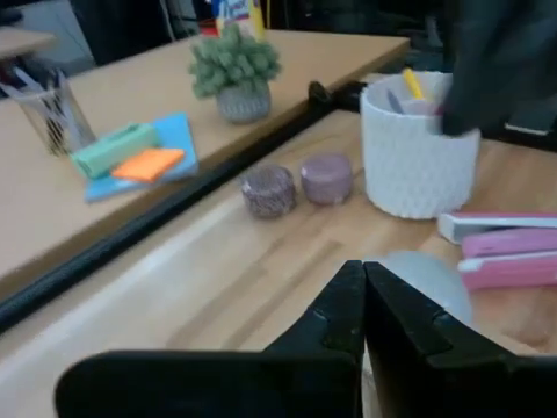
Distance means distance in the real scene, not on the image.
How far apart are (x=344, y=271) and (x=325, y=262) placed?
275 mm

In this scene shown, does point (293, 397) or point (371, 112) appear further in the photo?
point (371, 112)

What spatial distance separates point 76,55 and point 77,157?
3.226 metres

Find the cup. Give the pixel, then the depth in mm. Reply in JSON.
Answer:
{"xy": [417, 148], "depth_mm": 339}

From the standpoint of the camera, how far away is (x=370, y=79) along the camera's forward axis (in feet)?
2.475

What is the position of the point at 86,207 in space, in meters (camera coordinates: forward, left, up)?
(0.518, 0.250, 0.002)

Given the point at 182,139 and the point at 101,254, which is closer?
the point at 101,254

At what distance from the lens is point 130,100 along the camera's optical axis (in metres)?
0.849

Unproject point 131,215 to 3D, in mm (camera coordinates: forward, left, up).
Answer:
(509, 189, -9)

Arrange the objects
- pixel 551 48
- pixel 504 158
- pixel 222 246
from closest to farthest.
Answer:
pixel 551 48, pixel 222 246, pixel 504 158

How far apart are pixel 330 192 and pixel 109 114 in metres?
0.574

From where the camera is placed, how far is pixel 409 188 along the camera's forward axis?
1.209 feet

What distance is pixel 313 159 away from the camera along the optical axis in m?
0.449

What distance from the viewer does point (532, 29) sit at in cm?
11.9

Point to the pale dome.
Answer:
(420, 282)

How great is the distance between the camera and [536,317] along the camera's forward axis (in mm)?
277

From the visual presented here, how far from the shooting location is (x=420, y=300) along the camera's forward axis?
0.075 metres

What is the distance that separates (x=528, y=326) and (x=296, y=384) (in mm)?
316

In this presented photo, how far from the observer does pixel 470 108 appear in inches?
4.72
